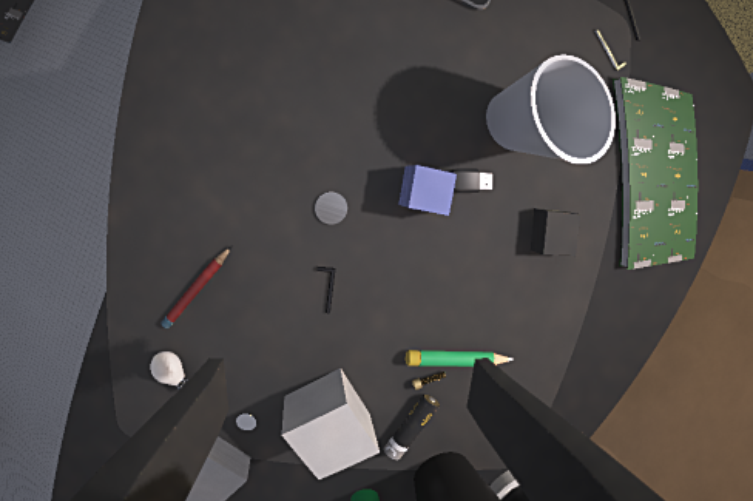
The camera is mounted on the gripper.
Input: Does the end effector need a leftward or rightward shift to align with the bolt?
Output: Right.
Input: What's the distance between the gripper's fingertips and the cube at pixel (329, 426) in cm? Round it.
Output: 14 centimetres.
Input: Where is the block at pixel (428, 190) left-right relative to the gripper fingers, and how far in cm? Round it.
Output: 6 centimetres right.
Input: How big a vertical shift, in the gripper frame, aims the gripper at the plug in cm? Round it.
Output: 8 centimetres up.
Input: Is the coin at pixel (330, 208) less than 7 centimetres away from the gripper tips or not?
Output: No.
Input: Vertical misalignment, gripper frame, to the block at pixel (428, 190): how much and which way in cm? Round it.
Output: 7 centimetres up.
